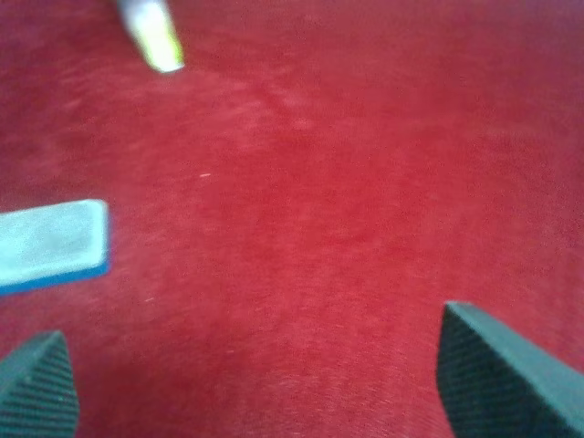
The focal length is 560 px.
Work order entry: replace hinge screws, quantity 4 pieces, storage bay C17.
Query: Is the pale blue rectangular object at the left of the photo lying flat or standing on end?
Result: Lying flat
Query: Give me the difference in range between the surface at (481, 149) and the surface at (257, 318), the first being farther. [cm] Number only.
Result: 6.1
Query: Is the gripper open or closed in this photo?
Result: The gripper is open.
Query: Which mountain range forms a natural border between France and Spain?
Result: The Pyrenees form a natural border between France and Spain.
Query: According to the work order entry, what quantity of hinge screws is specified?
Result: 4 pieces
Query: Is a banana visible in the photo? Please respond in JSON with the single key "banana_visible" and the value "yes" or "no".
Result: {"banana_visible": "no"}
